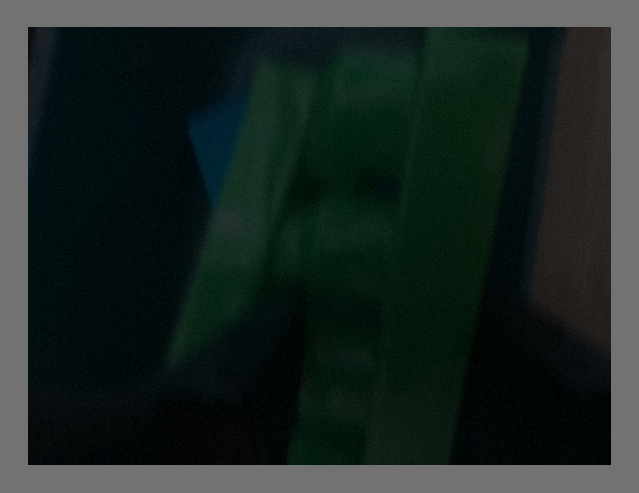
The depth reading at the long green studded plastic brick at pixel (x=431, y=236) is 3.3 inches.
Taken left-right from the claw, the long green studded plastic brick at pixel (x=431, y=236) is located 0.3 inches right.
